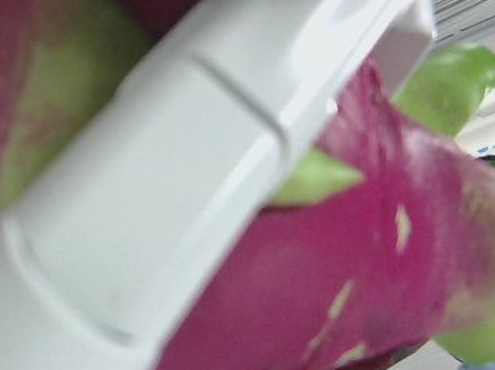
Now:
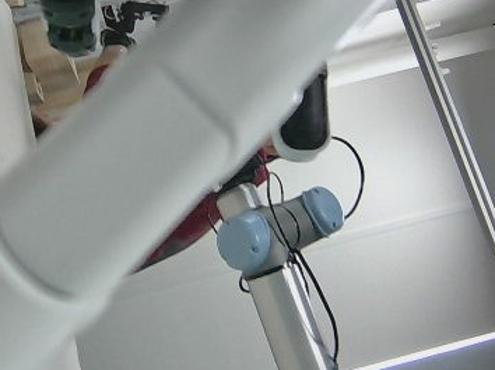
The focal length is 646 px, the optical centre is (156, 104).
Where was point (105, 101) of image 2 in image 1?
moved
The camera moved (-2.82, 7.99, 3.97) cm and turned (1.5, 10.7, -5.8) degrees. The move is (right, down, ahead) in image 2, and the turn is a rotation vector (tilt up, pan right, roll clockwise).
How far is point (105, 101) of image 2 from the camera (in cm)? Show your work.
In image 1: it moved, so can't triangulate
Depth: about 7.0 cm
